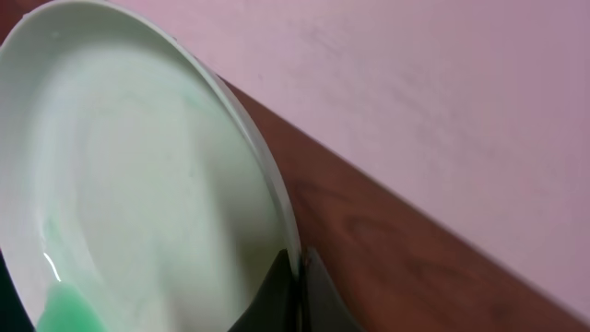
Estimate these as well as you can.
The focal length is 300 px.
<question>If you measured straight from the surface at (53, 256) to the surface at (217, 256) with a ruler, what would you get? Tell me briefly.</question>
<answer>That's roughly 9.9cm.</answer>
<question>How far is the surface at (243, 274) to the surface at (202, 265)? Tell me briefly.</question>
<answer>I get 2.0cm.</answer>
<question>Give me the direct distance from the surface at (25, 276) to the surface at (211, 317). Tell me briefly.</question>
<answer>My estimate is 10.6cm.</answer>
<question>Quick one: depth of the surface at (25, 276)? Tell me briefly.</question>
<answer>I'd estimate 15.3cm.</answer>
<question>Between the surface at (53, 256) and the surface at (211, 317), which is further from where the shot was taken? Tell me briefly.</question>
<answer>It's the surface at (53, 256).</answer>
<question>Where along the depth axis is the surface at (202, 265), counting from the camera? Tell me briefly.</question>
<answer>Roughly 12.5cm from the viewpoint.</answer>
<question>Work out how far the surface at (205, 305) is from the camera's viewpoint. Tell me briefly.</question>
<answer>12.9cm from the camera.</answer>
